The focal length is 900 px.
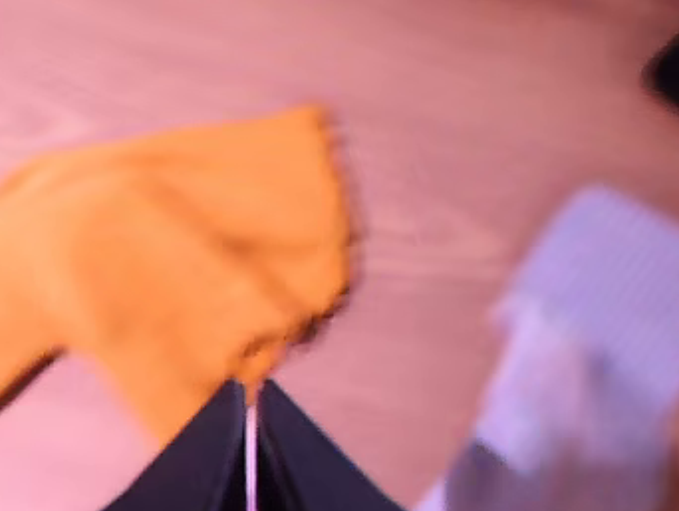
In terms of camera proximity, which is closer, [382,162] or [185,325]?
[185,325]

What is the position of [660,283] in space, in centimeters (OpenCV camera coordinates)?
(11.8, 1.0, 35.2)

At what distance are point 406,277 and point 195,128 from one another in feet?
0.341

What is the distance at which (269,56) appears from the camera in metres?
0.392

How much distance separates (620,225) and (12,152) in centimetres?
24.6

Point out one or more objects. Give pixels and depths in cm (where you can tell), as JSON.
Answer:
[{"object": "yellow sock", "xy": [102, 263], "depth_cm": 30.4}, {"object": "lavender sock", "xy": [580, 372]}]

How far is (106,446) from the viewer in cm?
32.1

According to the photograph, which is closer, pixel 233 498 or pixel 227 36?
pixel 233 498

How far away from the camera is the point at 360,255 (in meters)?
0.357

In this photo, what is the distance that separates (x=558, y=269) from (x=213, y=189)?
0.442 feet

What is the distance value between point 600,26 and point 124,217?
23.1 centimetres

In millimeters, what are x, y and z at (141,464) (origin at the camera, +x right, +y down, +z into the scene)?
(-71, 75, 320)

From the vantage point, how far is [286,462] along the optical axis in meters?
0.103

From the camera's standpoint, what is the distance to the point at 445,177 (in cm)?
37.3

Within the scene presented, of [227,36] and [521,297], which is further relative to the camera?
[227,36]

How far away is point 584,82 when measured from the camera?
395 millimetres

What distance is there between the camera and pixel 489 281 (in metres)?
0.356

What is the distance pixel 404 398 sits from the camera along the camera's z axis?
1.101 ft
